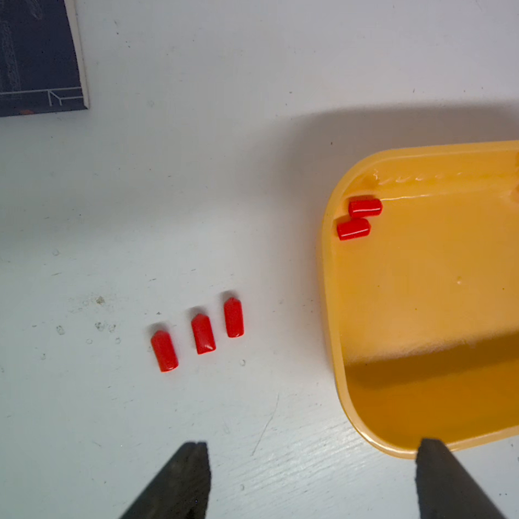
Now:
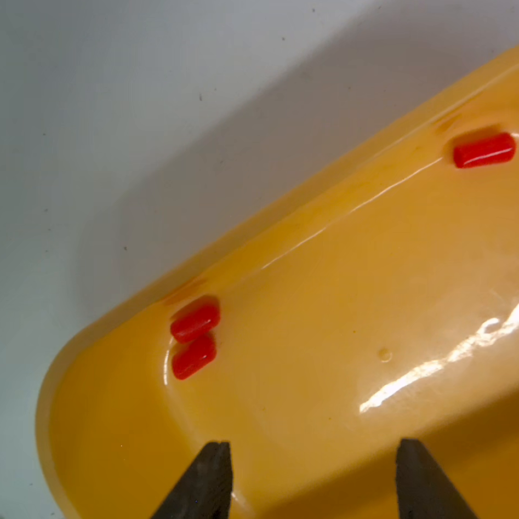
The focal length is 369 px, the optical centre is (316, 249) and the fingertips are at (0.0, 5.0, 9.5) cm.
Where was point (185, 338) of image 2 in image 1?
[353, 214]
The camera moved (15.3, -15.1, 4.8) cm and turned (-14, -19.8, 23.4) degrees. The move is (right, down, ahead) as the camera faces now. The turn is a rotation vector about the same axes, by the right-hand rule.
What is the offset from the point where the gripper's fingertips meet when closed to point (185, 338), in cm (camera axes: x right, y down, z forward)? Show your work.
Match in image 1: (353, 214)
Lens distortion: small
With the camera's turn undone = (353, 214) rotated by (14, 19.8, -23.4) degrees = (455, 70)
Shift in x = 455 − 185 = 270 px
Pixels from centre = 455 − 316 = 139 px
Depth = (focal length × move right − pixels from centre × move ahead) ÷ shift = (369 × 15.3 − 139 × 4.8) ÷ 270 = (5645.7 − 667.2) ÷ 270 = 4978.5 ÷ 270 = 18.4 cm
Right of the camera ≈ -6.5 cm
Down from the camera ≈ 4.1 cm
Offset = (right, down, depth) − fingertips = (-6.5, 4.1, 18.4) − (0.0, 5.0, 9.5) = (-6.5, -0.9, 8.9) cm
Would the fingertips close on that exact spot? no
